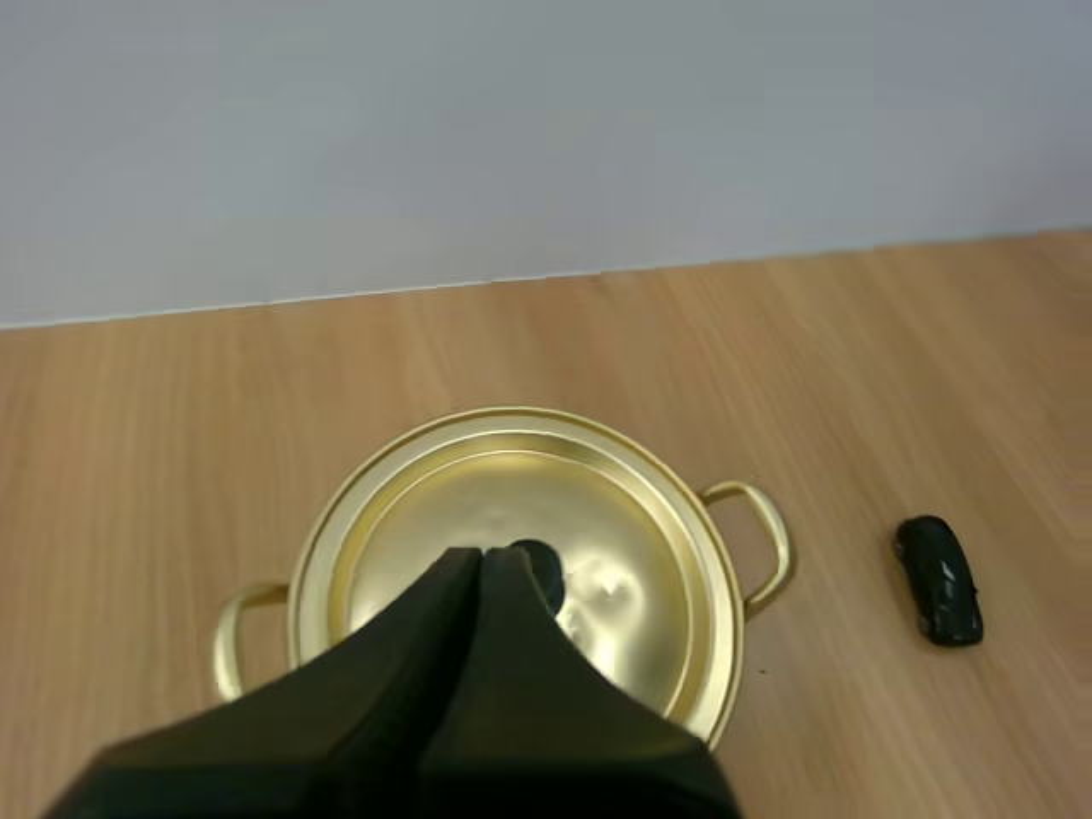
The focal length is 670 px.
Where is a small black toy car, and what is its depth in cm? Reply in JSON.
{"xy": [930, 555], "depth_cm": 34.7}
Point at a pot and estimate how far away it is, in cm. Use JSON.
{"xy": [657, 609], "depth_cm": 26.0}
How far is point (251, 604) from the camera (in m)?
0.233
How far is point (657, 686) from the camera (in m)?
0.245
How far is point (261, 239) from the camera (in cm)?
36.8
